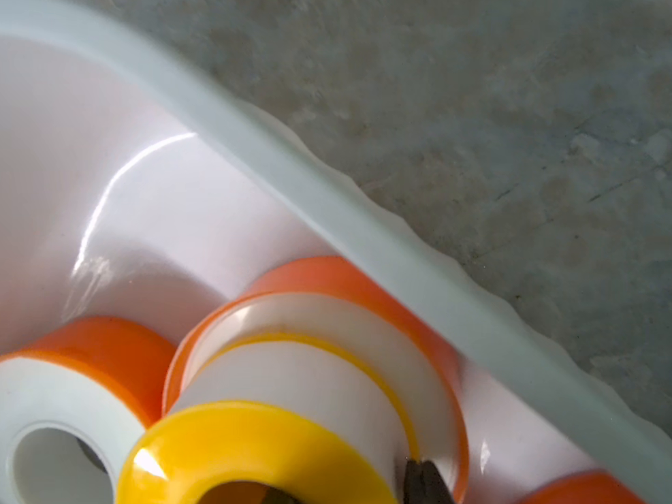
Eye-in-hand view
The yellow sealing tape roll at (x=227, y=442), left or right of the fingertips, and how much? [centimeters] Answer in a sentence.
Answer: The lateral offset of the yellow sealing tape roll at (x=227, y=442) from the gripper fingertips is 1.8 cm left.
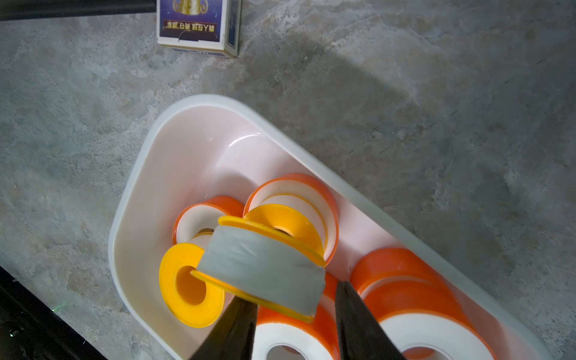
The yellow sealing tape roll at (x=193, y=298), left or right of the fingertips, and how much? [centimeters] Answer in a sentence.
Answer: The lateral offset of the yellow sealing tape roll at (x=193, y=298) from the gripper fingertips is 7.4 cm left.
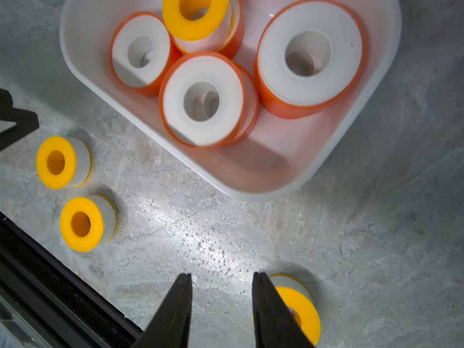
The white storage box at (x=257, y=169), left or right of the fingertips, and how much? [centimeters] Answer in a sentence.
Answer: The lateral offset of the white storage box at (x=257, y=169) from the gripper fingertips is 3.9 cm right.
